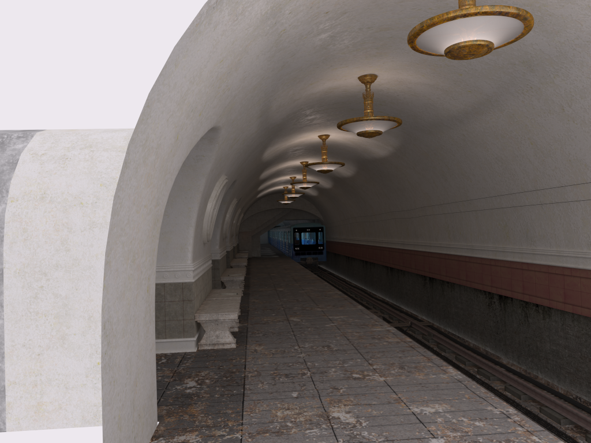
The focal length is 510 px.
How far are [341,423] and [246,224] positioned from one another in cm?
2854

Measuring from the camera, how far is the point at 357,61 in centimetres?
713

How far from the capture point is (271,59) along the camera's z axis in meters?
5.36

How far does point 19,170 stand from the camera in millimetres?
4689

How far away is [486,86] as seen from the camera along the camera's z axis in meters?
7.26

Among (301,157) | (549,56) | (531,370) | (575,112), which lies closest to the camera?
(549,56)

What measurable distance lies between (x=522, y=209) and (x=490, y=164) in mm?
980

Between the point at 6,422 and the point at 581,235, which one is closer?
the point at 6,422

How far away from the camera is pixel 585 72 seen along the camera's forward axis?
5.73m

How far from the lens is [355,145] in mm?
13657

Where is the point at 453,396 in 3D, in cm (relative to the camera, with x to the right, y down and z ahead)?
(152, 169, 494)

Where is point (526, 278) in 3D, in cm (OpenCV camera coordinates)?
(402, 100, 890)

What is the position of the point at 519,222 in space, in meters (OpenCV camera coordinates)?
(3.93, 0.03, 8.99)

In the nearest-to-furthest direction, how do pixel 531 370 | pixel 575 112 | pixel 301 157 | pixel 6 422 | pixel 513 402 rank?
pixel 6 422
pixel 575 112
pixel 513 402
pixel 531 370
pixel 301 157

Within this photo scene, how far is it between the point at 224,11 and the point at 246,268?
2032cm

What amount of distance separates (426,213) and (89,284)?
1052 cm

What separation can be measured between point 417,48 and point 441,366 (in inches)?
142

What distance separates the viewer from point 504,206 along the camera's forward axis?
935cm

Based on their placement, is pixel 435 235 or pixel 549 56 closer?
pixel 549 56

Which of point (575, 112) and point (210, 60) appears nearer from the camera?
point (210, 60)

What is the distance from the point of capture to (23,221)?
14.7 ft

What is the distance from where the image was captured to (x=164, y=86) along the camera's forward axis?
10.2ft

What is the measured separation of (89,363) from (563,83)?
603 centimetres
